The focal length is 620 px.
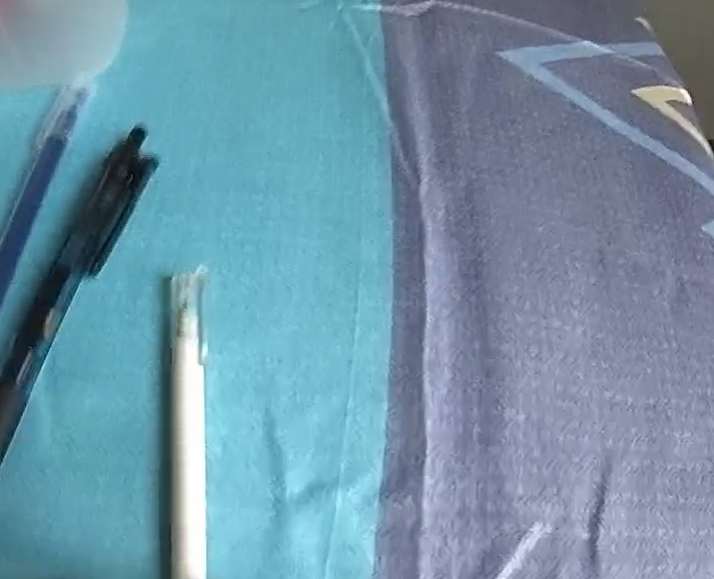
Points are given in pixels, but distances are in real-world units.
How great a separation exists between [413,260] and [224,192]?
0.188ft

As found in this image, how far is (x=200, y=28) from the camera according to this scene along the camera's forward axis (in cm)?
22.3

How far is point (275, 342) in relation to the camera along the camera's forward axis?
0.15 meters

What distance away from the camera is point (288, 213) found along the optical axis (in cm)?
17.8

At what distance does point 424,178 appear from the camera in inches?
7.67

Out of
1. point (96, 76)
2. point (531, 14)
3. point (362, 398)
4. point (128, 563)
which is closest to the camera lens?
point (128, 563)

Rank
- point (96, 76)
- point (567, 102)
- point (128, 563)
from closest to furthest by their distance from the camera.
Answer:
point (128, 563)
point (96, 76)
point (567, 102)

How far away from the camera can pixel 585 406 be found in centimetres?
16.3

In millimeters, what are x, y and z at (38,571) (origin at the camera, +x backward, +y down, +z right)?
(-112, 61, -69)

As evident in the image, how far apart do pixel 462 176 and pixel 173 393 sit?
0.380 ft

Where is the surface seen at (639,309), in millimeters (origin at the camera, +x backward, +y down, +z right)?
(-186, 1, 92)

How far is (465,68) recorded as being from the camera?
0.764ft

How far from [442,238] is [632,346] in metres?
0.07

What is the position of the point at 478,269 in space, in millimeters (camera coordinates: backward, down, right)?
(-179, -7, 35)

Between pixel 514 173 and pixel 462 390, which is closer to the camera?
pixel 462 390

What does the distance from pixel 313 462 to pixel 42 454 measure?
65mm

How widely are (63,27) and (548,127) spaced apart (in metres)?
0.17

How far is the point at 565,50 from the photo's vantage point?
0.845ft

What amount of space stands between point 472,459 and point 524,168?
107 millimetres

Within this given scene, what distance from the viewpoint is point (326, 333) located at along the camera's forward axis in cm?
15.8

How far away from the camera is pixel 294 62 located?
218 millimetres

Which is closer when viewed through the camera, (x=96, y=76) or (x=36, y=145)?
(x=36, y=145)

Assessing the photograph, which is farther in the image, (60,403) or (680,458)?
(680,458)
